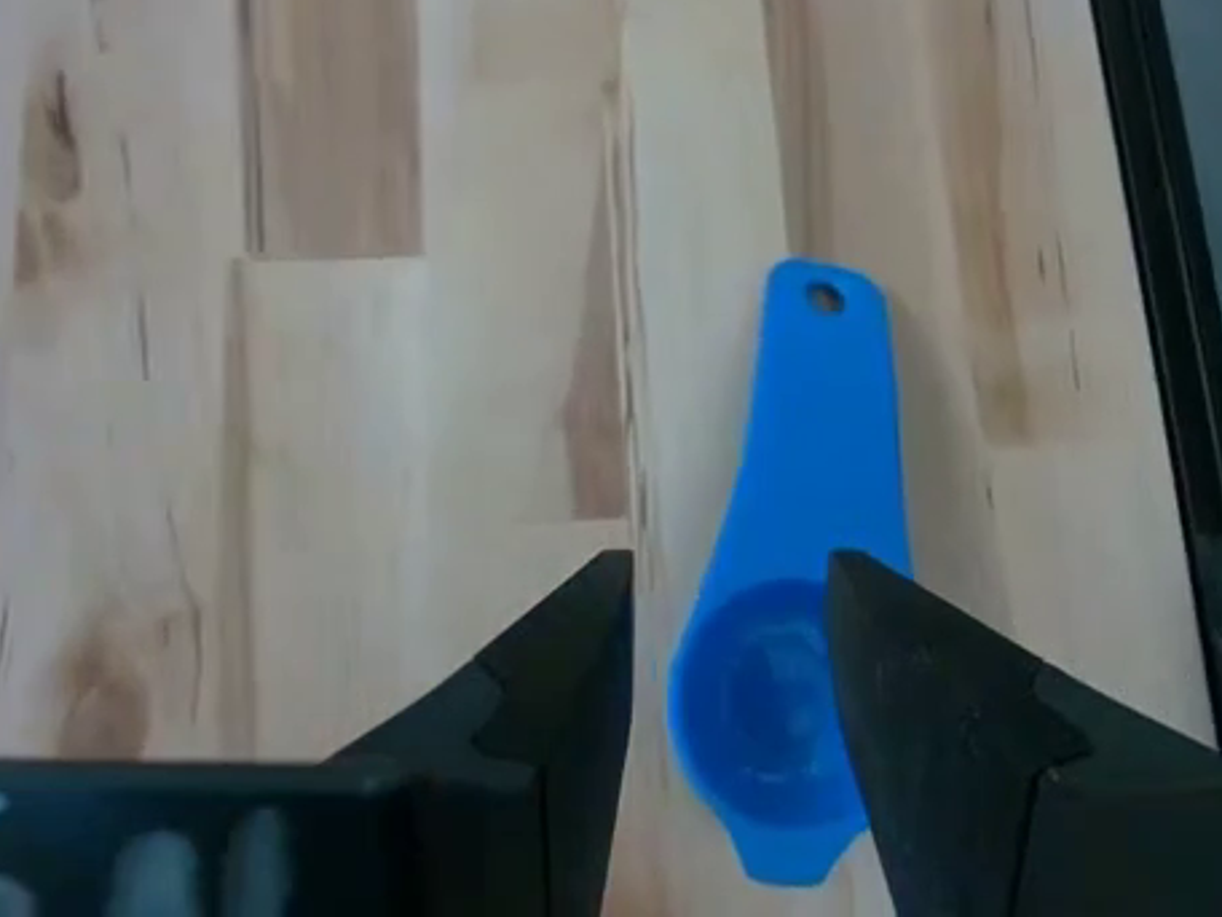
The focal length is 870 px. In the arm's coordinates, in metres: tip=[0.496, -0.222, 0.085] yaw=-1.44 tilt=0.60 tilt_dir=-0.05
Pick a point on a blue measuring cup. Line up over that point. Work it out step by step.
Blue measuring cup: at (754, 727)
Spot straight below the gripper: (673, 614)
Gap right in the image ≈ 0.018 m
Gap up in the image ≈ -0.023 m
Image right, in the arm's axes = (cos(yaw), sin(yaw)) = (cos(-1.44), sin(-1.44)) = (0.130, -0.991)
Image up, in the arm's axes = (-sin(yaw), cos(yaw)) = (0.991, 0.130)
Move = gap right × image right + gap up × image up = 0.018 × (0.130, -0.991) + (-0.023) × (0.991, 0.130) = (-0.020, -0.021) m
Goal = tip + move = (0.496, -0.222) + (-0.020, -0.021) = (0.476, -0.243) m
Length of the move = √((-0.020)² + (-0.021)²) = 0.029 m
Already lined up (within 0.02 m)? 0.029 ≥ 0.02, so no
